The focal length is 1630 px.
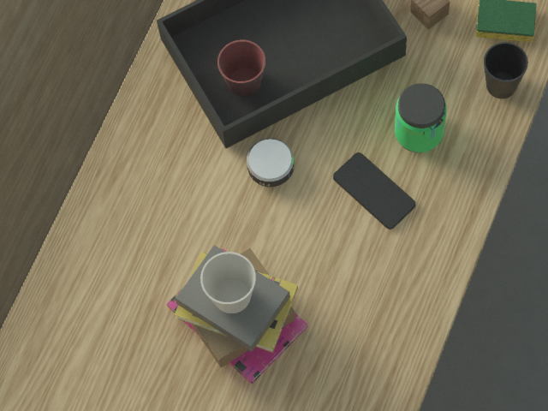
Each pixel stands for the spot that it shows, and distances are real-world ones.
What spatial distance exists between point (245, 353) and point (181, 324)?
0.129m

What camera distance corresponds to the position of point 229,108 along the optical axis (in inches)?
118.12

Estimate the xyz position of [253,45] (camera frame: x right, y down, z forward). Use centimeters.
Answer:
(-3.8, -29.0, 295.8)

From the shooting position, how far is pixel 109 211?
115.68 inches

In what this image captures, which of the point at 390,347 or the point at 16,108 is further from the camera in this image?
the point at 16,108

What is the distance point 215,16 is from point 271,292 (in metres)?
0.609

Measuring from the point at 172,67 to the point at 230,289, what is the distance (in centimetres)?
51.0

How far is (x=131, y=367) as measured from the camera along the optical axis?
9.273ft

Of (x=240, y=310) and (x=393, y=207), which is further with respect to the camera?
(x=393, y=207)

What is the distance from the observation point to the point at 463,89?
299.5cm

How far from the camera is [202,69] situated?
3032 mm

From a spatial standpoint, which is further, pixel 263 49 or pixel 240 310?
pixel 263 49

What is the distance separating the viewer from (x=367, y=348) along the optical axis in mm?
2819

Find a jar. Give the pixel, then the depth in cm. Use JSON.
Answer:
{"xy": [420, 118], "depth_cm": 284.8}

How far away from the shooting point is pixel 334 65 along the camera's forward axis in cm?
302.3

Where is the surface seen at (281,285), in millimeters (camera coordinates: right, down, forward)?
(12, 137, 2783)

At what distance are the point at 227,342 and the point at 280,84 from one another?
527mm

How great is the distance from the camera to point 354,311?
2.846m
